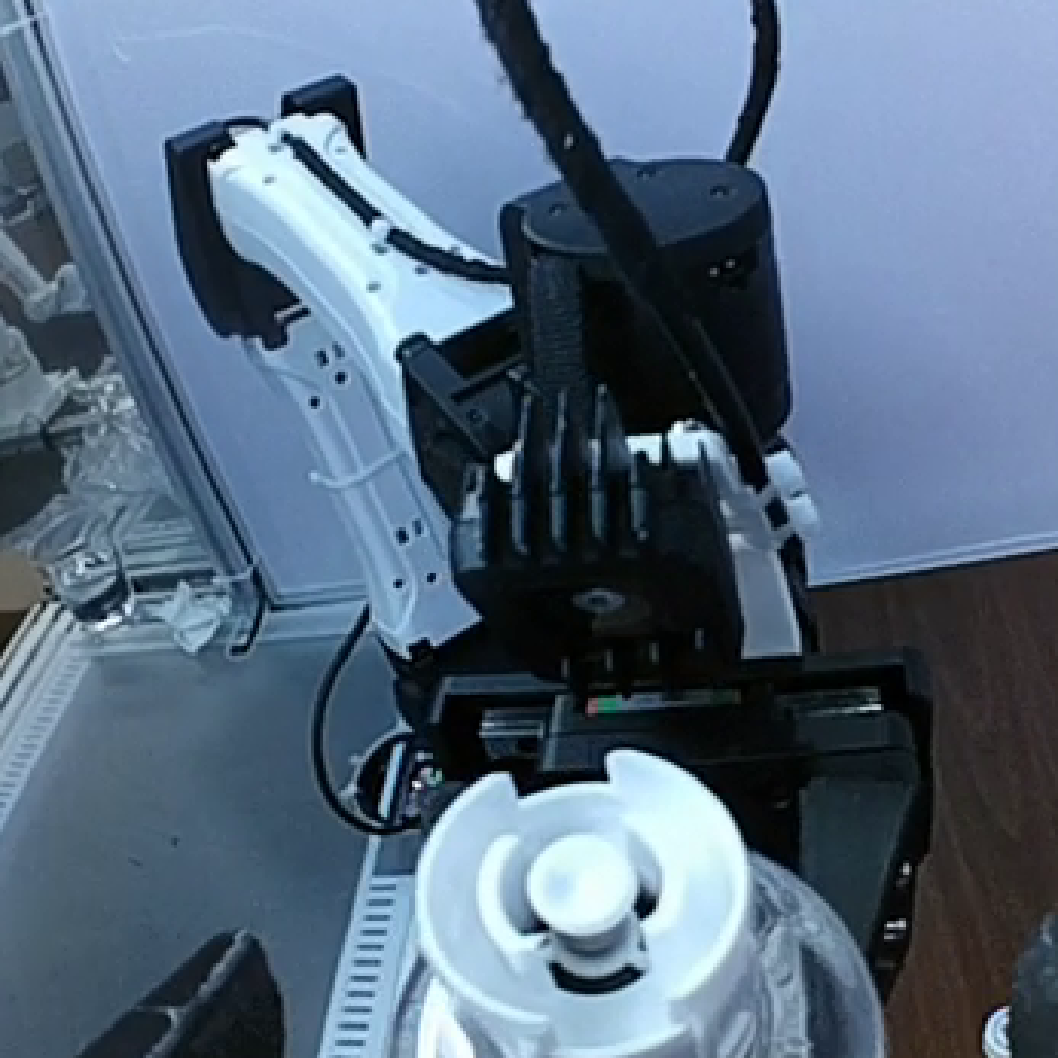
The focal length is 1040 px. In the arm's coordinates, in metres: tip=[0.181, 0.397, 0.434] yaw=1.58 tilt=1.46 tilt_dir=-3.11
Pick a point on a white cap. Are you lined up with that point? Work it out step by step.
White cap: at (586, 907)
Spot straight below the gripper: (647, 999)
Gap right in the image ~ -0.002 m
Gap up in the image ~ 0.000 m
Image right, in the arm's axes = (cos(yaw), sin(yaw)) = (cos(1.58), sin(1.58)) = (-0.009, 1.000)
Image up, in the arm's axes = (-sin(yaw), cos(yaw)) = (-1.000, -0.009)
Move = gap right * image right + gap up * image up = -0.002 * (-0.009, 1.000) + 0.000 * (-1.000, -0.009) = (0.000, -0.002) m
Goal = tip + move = (0.181, 0.397) + (0.000, -0.002) = (0.181, 0.395) m
Distance to move = sqrt(0.000**2 + (-0.002)**2) = 0.002 m
Lined up (within 0.02 m)? 0.002 < 0.02, so yes
